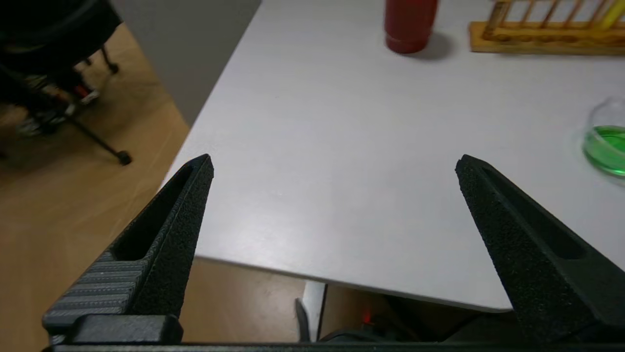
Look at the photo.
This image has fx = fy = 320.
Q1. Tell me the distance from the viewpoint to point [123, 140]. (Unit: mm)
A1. 1674 millimeters

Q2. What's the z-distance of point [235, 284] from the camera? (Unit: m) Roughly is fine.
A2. 1.11 meters

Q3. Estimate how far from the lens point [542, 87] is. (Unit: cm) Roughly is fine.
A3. 42 centimeters

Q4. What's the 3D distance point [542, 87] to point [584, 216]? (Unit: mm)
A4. 191 millimeters

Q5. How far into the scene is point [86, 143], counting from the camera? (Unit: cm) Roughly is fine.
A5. 170 centimeters

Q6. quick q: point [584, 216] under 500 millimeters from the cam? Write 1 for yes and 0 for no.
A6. 1

